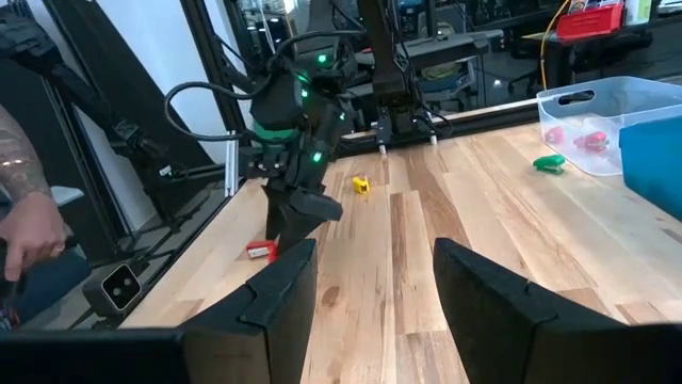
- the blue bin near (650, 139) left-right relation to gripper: right
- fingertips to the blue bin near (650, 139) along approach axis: 25.9 cm
